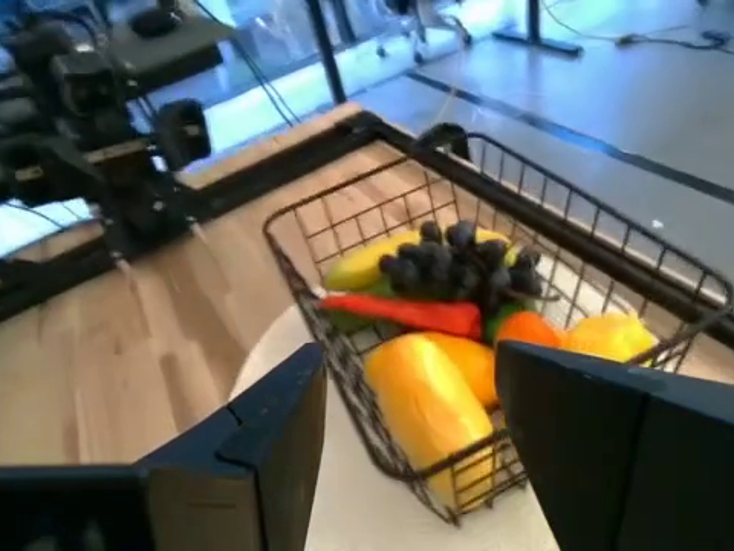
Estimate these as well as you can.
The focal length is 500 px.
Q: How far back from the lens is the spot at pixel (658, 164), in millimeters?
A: Approximately 1940 mm.
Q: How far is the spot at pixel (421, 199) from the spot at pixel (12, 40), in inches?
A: It's about 18.1 in.
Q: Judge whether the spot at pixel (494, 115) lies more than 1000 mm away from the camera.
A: Yep.
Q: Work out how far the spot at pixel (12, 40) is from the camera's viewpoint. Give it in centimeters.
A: Approximately 46.5 cm.
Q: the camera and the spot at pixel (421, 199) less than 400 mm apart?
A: Nope.
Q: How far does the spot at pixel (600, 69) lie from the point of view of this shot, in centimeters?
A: It's 266.7 cm away.
